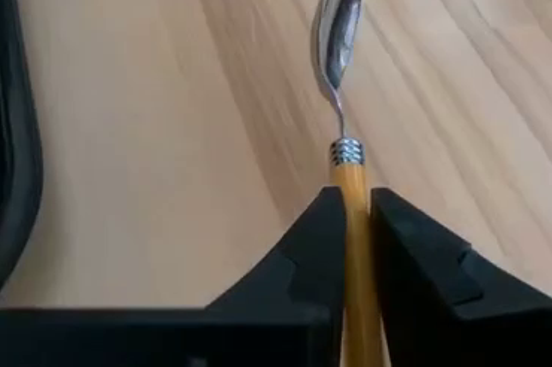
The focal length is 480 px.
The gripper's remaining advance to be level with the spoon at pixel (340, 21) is 40 mm.
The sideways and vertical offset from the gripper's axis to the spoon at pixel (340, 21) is 3 mm to the left and 35 mm up.
